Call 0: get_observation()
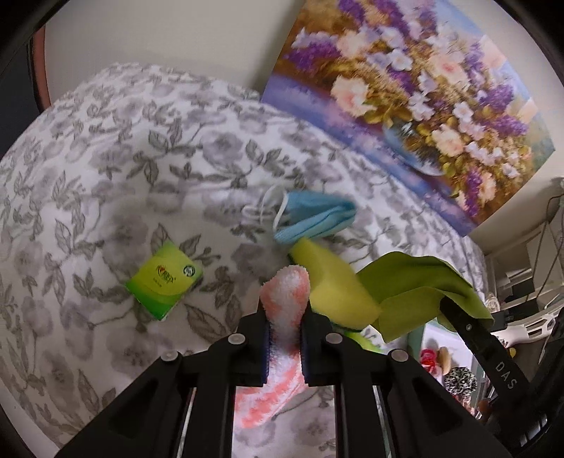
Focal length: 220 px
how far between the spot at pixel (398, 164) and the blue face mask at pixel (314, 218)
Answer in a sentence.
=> Going straight from the spot at pixel (398, 164) to the blue face mask at pixel (314, 218) covers 11.2in.
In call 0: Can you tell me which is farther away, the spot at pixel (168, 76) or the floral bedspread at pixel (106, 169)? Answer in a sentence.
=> Ranking the spot at pixel (168, 76) and the floral bedspread at pixel (106, 169) by depth, the farther comes out as the spot at pixel (168, 76).
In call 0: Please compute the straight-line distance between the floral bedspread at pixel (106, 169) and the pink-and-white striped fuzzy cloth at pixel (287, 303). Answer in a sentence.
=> Taking depth into account, the floral bedspread at pixel (106, 169) and the pink-and-white striped fuzzy cloth at pixel (287, 303) are 11.5in apart.
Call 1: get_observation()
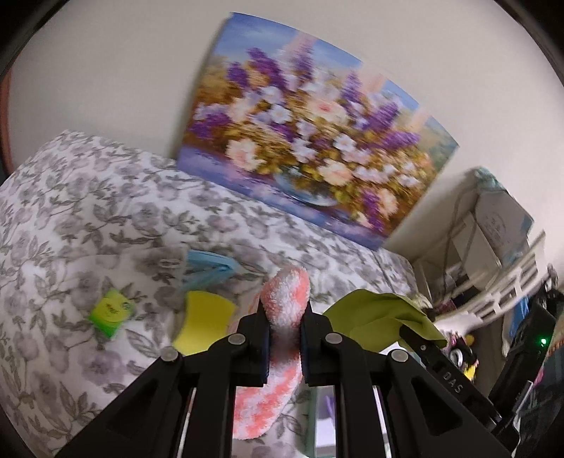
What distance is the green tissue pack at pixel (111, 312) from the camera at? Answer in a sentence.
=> From the lens, the green tissue pack at pixel (111, 312) is about 8.4in away.
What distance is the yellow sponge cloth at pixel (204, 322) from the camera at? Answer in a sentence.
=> In camera coordinates, the yellow sponge cloth at pixel (204, 322) has a depth of 10.2in.
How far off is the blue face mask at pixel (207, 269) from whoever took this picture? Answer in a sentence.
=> The depth of the blue face mask at pixel (207, 269) is 11.7in.
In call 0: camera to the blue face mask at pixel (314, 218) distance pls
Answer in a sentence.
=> The camera sees the blue face mask at pixel (314, 218) at a depth of 8.5in.
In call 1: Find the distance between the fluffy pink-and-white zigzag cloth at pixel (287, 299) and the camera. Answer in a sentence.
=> Judging by eye, the fluffy pink-and-white zigzag cloth at pixel (287, 299) is 3.7in from the camera.
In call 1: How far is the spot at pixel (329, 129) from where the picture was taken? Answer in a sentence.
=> Judging by eye, the spot at pixel (329, 129) is 15.4in from the camera.
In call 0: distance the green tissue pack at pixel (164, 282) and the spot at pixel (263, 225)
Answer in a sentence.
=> The green tissue pack at pixel (164, 282) and the spot at pixel (263, 225) sit about 5.0in from each other.
